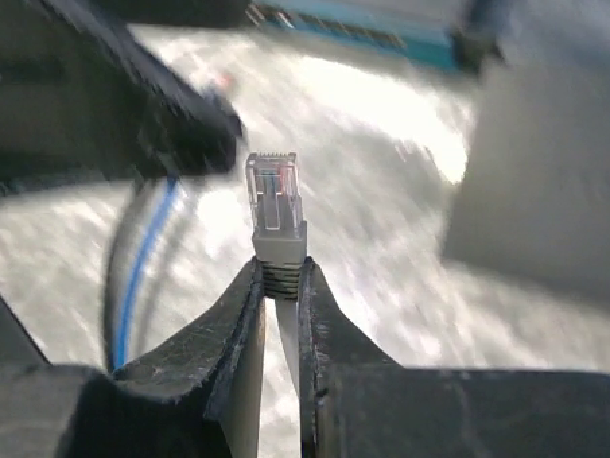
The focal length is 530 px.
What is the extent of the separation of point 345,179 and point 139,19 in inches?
6.30

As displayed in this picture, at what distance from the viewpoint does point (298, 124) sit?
304 mm

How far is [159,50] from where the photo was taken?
346 millimetres

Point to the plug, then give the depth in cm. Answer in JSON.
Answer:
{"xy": [275, 204], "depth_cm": 13.4}

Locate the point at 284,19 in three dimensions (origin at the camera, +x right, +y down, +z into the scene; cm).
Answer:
(-1.2, -12.0, 29.9)

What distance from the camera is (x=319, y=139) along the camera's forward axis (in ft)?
0.980

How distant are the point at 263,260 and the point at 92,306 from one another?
0.798 feet

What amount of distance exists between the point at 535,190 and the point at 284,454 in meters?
0.186

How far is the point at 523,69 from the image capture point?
0.239 m

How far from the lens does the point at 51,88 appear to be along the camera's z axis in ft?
0.278

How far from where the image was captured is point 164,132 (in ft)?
0.306

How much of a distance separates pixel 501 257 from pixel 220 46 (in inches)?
8.34

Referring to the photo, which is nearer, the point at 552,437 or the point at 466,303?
the point at 552,437

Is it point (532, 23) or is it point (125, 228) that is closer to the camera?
point (532, 23)

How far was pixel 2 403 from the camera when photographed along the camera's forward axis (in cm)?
3.3

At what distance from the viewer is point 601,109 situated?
0.743 ft

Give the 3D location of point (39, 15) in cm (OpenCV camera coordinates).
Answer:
(-4.0, -3.2, 7.7)

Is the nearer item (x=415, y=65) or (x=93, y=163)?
(x=93, y=163)
